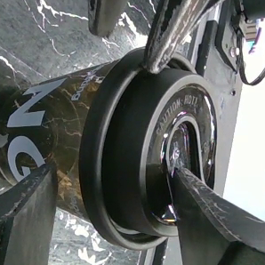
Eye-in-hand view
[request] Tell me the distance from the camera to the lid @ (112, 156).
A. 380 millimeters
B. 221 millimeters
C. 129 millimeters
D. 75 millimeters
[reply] C
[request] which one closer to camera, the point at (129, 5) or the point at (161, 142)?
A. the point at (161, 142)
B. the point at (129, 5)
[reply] A
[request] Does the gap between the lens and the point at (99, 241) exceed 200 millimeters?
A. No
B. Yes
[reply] B
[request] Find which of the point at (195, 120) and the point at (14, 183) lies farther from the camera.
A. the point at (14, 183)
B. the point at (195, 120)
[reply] A
